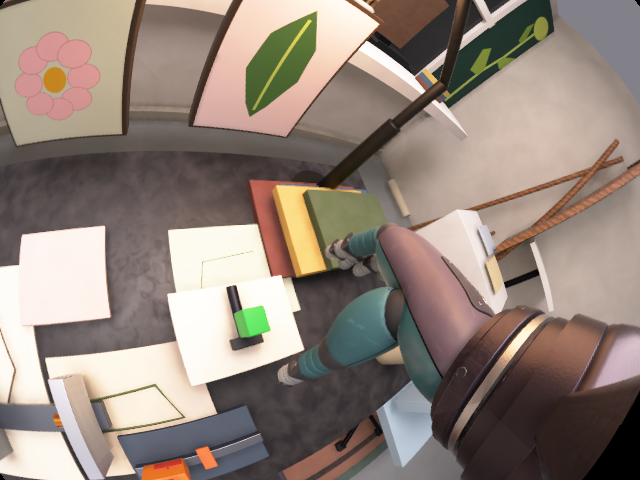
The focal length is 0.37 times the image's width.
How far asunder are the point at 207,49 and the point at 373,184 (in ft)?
6.57

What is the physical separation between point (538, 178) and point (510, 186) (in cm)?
30.5

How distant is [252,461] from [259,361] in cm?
24.7

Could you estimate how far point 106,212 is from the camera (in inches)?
14.04

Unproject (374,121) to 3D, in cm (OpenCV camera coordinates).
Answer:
(56.9, -123.7, 223.9)

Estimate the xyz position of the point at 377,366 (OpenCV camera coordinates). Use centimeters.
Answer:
(16.3, 35.9, 59.9)

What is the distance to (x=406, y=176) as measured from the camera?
8.527 ft

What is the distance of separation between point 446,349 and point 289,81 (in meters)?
0.51

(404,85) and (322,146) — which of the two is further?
(322,146)

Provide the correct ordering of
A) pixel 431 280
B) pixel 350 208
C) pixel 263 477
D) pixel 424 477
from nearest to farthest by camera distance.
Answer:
1. pixel 431 280
2. pixel 263 477
3. pixel 350 208
4. pixel 424 477

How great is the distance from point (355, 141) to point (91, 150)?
8.020 feet

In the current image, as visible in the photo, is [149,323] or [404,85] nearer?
[149,323]

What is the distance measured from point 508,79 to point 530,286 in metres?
2.02

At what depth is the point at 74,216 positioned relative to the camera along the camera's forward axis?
1.001ft

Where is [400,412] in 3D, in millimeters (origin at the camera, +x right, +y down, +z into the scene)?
(390, 836, 901)

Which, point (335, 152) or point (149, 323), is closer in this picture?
point (149, 323)

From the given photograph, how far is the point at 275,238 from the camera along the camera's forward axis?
552 mm

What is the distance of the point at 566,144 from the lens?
1.16m

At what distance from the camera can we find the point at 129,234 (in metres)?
0.38

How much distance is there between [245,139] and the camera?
66.69 inches

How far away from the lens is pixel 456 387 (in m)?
0.05

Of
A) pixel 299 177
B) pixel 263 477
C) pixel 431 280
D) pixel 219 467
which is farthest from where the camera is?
pixel 299 177

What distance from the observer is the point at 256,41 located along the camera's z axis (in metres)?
0.30
